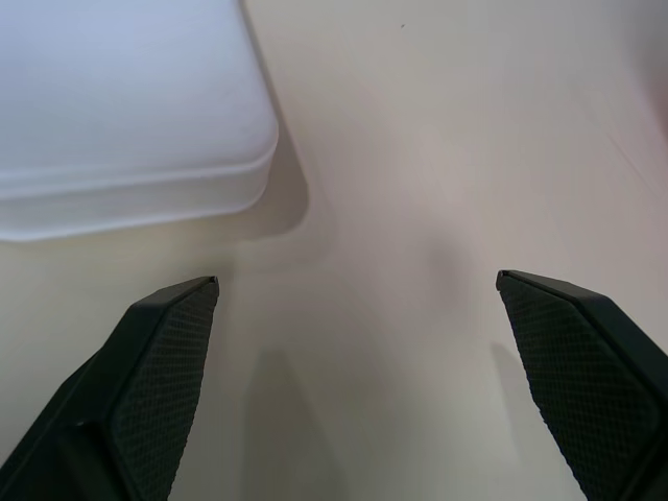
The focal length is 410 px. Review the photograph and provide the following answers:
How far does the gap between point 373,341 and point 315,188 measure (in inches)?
2.21

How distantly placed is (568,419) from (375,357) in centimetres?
5.6

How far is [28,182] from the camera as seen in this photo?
0.289 ft

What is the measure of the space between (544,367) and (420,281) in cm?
5.9

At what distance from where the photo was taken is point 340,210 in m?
0.14

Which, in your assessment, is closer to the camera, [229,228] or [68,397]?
[68,397]

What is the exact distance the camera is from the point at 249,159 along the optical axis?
4.12 inches

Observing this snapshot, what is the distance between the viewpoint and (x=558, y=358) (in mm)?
76

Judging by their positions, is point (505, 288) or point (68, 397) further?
point (505, 288)

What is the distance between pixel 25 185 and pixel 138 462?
0.215 ft

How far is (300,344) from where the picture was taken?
0.12 metres

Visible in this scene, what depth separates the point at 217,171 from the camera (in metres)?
0.10

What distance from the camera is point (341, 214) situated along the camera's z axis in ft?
0.47

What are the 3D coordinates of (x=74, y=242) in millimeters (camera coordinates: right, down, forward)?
(-70, -2, 112)

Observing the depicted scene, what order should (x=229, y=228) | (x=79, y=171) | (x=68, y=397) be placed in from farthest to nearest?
(x=229, y=228) > (x=79, y=171) > (x=68, y=397)

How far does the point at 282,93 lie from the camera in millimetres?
159

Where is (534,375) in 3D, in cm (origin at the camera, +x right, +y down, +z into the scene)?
(4.3, 2.6, 8.5)

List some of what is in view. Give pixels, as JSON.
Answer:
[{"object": "box", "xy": [125, 115]}]
